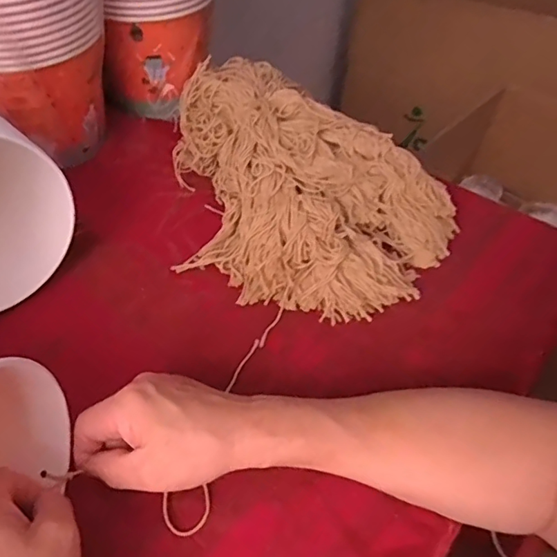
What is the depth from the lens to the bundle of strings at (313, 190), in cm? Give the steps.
Edges: (180, 184), (443, 184)
Actual size across the line of sight ≈ 27.1 cm
Size in the image = 443 − 180 = 263 px
Focal length ≈ 500 px
Distance from the camera = focal length × actual size / size in the image = 500 × 27.1 / 263 = 51.5 cm
